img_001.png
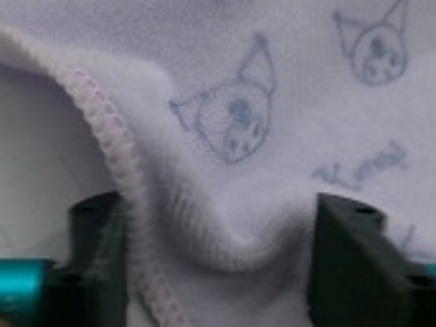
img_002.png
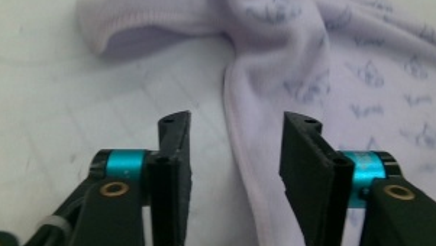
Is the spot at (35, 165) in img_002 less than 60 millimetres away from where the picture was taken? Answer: no
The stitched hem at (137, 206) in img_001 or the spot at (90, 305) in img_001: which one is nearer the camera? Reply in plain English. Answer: The nearer one is the spot at (90, 305) in img_001.
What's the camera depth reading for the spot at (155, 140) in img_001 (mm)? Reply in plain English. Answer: Maybe 95 millimetres.
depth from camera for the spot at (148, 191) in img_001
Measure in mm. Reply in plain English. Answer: I'd estimate 93 millimetres.
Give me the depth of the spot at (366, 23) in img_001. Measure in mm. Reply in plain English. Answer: 153 millimetres or so.
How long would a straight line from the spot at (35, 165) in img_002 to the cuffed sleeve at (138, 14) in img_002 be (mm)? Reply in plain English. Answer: roughly 94 millimetres
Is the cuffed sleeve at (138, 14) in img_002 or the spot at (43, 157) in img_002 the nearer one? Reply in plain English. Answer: The spot at (43, 157) in img_002 is nearer the lens.
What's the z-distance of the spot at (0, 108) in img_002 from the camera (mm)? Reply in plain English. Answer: It's roughly 133 millimetres from the lens.
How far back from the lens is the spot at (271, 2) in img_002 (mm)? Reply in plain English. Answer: Depth: 193 millimetres.
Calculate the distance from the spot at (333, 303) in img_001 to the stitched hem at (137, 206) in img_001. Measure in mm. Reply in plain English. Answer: About 35 millimetres apart.
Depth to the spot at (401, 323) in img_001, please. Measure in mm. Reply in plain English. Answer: Looks like 70 millimetres.
